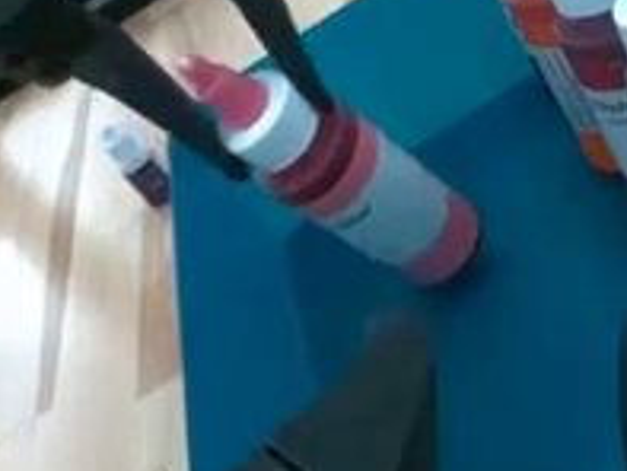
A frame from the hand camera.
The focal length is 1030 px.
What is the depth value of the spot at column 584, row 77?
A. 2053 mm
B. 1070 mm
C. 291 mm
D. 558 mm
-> C
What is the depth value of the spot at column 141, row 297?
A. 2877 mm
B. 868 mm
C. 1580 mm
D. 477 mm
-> D
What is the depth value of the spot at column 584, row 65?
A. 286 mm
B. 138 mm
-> A
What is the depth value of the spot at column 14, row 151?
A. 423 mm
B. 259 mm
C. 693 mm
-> C
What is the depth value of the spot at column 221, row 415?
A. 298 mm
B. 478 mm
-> A
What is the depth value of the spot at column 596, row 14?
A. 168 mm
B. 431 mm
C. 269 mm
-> C
